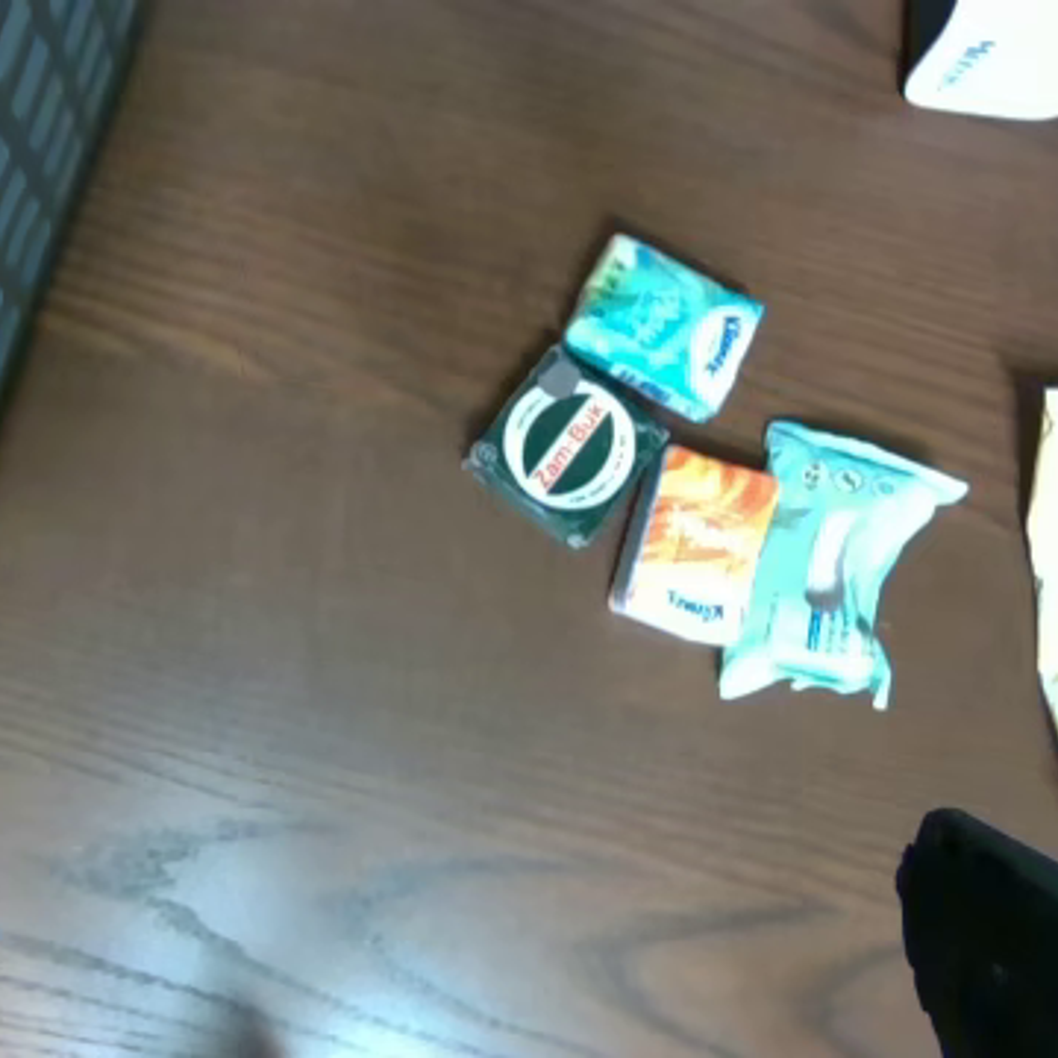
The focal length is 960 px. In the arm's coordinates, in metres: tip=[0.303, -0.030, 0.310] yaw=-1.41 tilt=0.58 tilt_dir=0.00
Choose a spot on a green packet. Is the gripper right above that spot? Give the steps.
Green packet: at (565, 451)
Going straight down, the gripper lands at: (353, 689)
Error right in the image ≈ 0.086 m
Error up in the image ≈ 0.100 m
Image right, in the arm's axes = (cos(yaw), sin(yaw)) = (cos(-1.41), sin(-1.41)) = (0.160, -0.987)
Image up, in the arm's axes = (-sin(yaw), cos(yaw)) = (0.987, 0.160)
Move = error right * image right + error up * image up = 0.086 * (0.160, -0.987) + 0.100 * (0.987, 0.160) = (0.112, -0.069) m
Goal = tip + move = (0.303, -0.030) + (0.112, -0.069) = (0.415, -0.099) m
Length of the move = sqrt(0.112^2 + (-0.069)^2) = 0.132 m
Lined up (within 0.02 m)? 0.132 >= 0.02, so no
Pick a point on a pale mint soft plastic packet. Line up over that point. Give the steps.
Pale mint soft plastic packet: at (859, 498)
Going straight down, the gripper lands at: (353, 689)
Error right in the image ≈ 0.209 m
Error up in the image ≈ 0.082 m
Image right, in the arm's axes = (cos(yaw), sin(yaw)) = (cos(-1.41), sin(-1.41)) = (0.160, -0.987)
Image up, in the arm's axes = (-sin(yaw), cos(yaw)) = (0.987, 0.160)
Move = error right * image right + error up * image up = 0.209 * (0.160, -0.987) + 0.082 * (0.987, 0.160) = (0.114, -0.193) m
Goal = tip + move = (0.303, -0.030) + (0.114, -0.193) = (0.417, -0.223) m
Length of the move = sqrt(0.114^2 + (-0.193)^2) = 0.224 m
Lined up before the move (within 0.02 m)? 0.224 >= 0.02, so no
